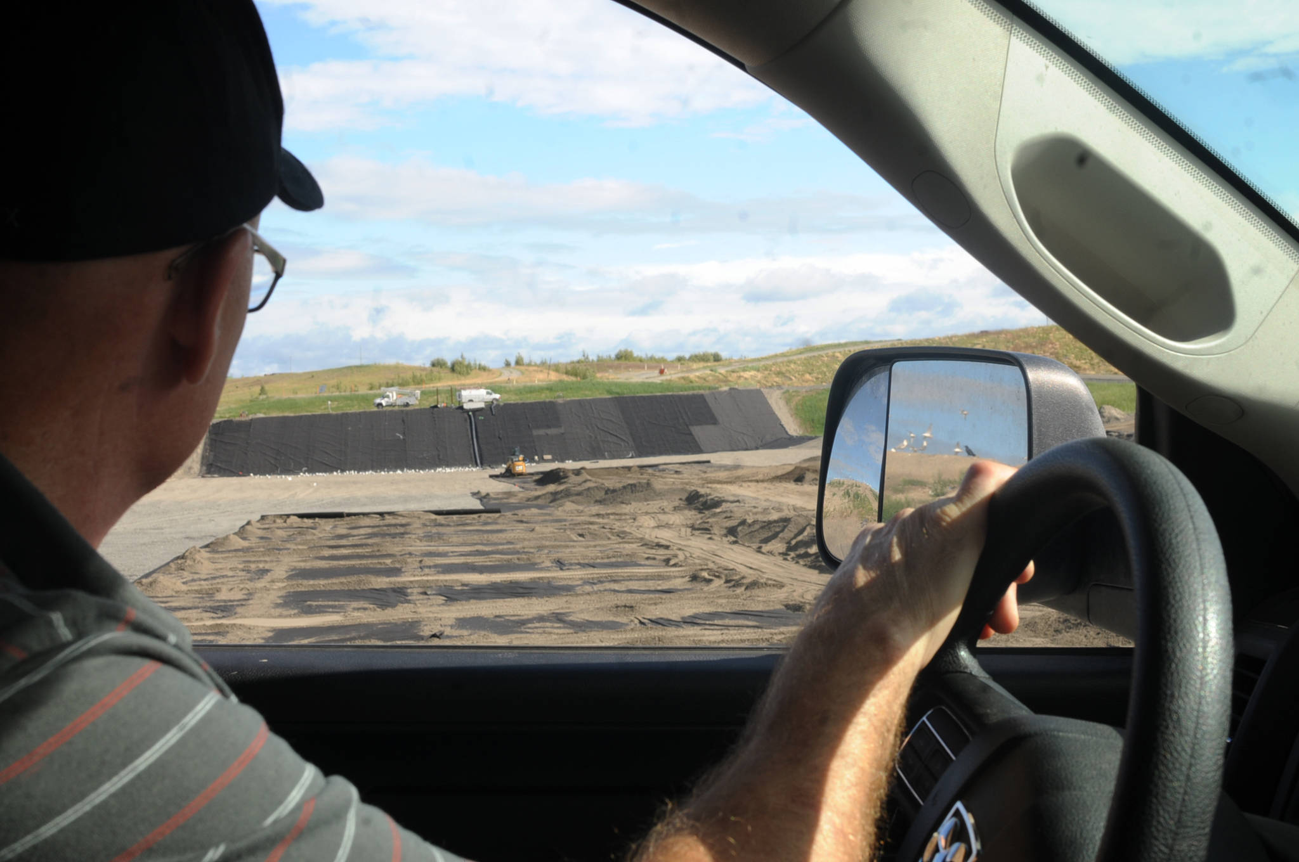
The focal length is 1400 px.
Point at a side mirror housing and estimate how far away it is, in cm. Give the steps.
Location: (934, 427)
Edge pixels: (822, 471), (1074, 373)
Span in the image = √((1074 - 822)² + (471 - 373)²) = 270 px
Actual span ≈ 24.0 cm
Distance from the camera = focal length × actual span / span in the image = 1400 × 24.0 / 270 = 124.4 cm
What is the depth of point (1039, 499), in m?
0.950
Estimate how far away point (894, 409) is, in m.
1.261
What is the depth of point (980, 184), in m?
1.077
